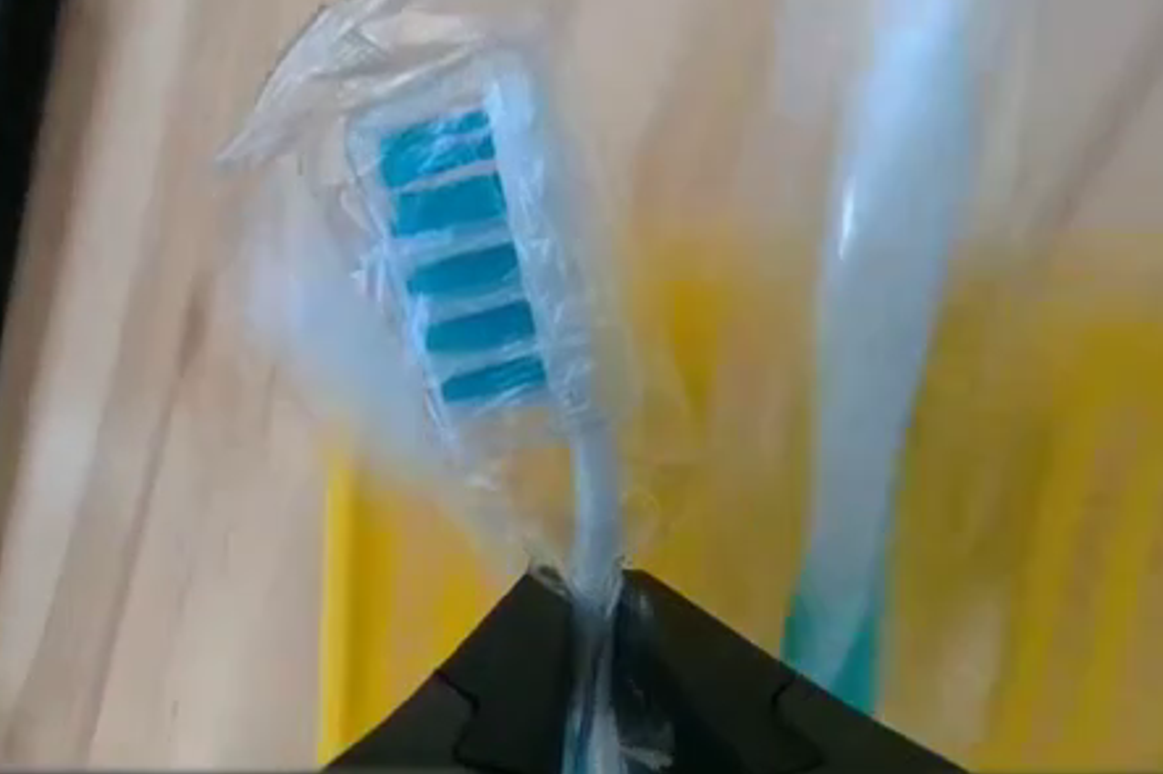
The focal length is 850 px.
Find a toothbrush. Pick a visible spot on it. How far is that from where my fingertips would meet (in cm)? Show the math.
Where the fingertips would meet: at (592, 615), depth ≈ 11.0 cm
Toothbrush: at (907, 174), depth ≈ 13.4 cm
Ahead = object depth - fingertip depth = 13.4 - 11.0 = 2.4 cm
Right of the fingertips ≈ 5.2 cm
Down from the fingertips ≈ -6.6 cm
Total distance = sqrt(ahead^2 + right^2 + down^2) = sqrt(2.4^2 + 5.2^2 + (-6.6)^2) = 8.7 cm
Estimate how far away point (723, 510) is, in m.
0.155
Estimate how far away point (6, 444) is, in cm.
23.6
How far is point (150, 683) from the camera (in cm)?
22.8
